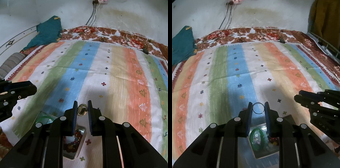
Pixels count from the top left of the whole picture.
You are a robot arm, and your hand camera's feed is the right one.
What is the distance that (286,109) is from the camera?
285 millimetres

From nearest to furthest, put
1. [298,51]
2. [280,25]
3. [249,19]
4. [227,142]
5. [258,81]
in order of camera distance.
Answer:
[227,142] → [258,81] → [298,51] → [249,19] → [280,25]

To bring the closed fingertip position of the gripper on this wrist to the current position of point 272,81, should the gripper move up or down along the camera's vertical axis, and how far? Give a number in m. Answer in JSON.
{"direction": "up", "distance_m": 0.050}

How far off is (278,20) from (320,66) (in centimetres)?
77.0

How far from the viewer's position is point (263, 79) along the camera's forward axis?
37.4 cm

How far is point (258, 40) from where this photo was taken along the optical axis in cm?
69.7

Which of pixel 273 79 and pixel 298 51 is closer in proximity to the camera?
pixel 273 79

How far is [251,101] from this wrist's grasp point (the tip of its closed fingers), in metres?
0.180

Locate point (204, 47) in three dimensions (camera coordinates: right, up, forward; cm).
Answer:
(-49.9, 35.6, 59.4)

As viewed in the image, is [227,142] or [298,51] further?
[298,51]

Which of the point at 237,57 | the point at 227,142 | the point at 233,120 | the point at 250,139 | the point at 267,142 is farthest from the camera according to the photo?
the point at 237,57

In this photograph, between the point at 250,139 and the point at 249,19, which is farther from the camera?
the point at 249,19

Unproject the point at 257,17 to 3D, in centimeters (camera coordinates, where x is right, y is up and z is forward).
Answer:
(0.6, 80.4, 70.2)

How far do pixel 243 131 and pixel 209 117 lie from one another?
10.00 inches

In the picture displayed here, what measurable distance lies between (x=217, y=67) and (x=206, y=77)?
9.5 centimetres

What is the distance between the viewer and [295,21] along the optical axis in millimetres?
780

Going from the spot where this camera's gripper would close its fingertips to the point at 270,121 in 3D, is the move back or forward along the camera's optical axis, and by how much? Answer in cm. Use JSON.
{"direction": "back", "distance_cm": 5.3}

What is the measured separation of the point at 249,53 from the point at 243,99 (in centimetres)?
34.4

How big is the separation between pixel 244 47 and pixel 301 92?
0.556 meters

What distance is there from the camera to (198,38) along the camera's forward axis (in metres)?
0.669

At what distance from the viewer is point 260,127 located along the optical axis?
0.212 metres

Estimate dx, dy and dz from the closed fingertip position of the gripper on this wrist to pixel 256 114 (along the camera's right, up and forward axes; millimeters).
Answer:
(-3, -71, 144)

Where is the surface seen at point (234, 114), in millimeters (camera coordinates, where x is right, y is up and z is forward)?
(-79, -110, 262)

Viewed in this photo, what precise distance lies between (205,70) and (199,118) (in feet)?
0.940

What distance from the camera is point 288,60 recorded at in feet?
1.650

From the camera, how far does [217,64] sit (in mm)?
440

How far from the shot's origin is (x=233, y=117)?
10.03 inches
